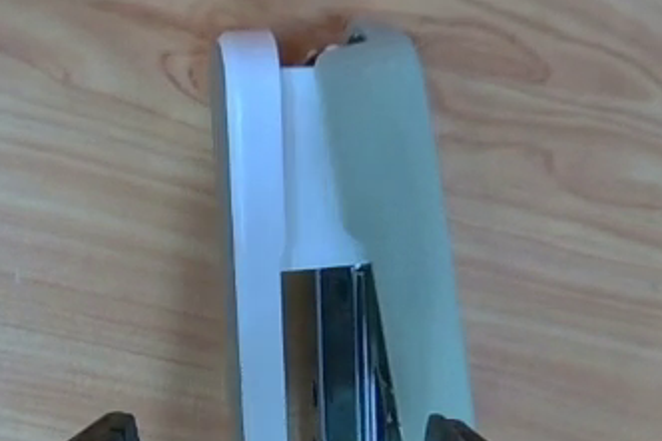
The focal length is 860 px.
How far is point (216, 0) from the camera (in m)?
0.173
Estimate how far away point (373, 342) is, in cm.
17.0
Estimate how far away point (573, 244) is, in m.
0.198
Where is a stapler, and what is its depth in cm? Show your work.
Position in the image: (322, 120)
Edges: (226, 295), (454, 276)
Size in pixels = sqrt((454 - 226)^2 + (295 - 276)^2) = 229 px
Real size ≈ 4.4 cm
Distance from the camera = focal length * real size / size in pixels = 860 * 4.4 / 229 = 16.5 cm
